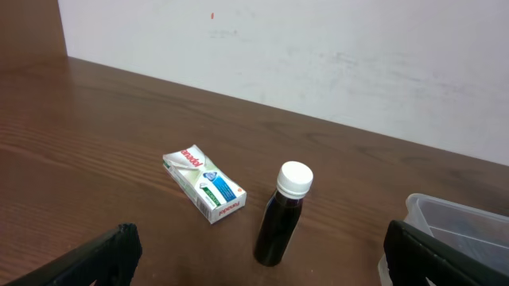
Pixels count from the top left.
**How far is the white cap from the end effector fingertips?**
About 0.132m.

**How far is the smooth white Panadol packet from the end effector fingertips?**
About 0.206m.

